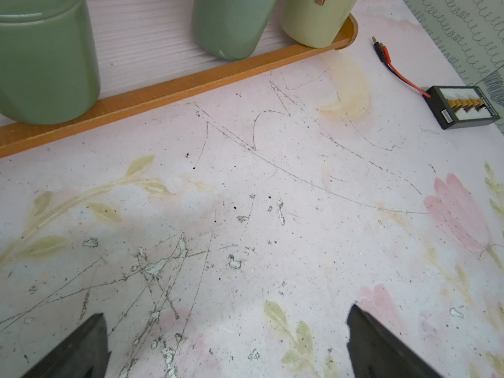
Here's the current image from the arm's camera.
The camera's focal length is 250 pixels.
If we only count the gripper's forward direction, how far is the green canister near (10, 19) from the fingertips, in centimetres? 8.1 cm
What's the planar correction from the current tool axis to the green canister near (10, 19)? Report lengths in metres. left by 0.107 m, up by 0.101 m
